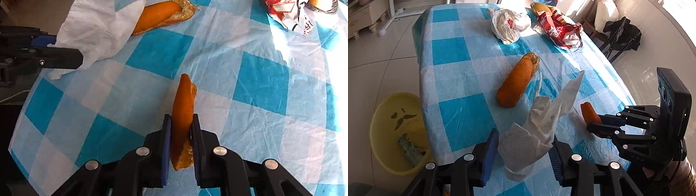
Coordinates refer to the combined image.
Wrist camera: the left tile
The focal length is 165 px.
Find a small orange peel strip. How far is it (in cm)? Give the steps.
Pixel: (182, 111)
Edge pixels: (171, 121), (191, 122)
Span in the image = sqrt((191 - 171)^2 + (122 - 121)^2) = 20 px
Real span ≈ 1.4 cm
Distance = focal length * real span / span in the image = 165 * 1.4 / 20 = 11.5 cm
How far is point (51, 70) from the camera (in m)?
0.17
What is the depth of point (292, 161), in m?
0.11
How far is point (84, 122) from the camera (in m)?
0.14
